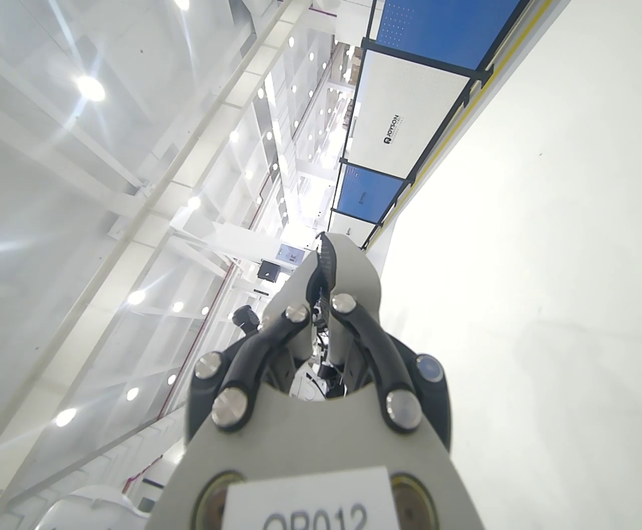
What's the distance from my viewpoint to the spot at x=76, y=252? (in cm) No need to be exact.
466

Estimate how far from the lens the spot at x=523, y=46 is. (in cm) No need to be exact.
149

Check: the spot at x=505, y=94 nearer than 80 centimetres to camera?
Yes

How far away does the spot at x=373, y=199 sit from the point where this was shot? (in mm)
3722

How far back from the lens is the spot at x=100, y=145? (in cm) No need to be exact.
457

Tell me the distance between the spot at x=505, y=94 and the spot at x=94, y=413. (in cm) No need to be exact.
815

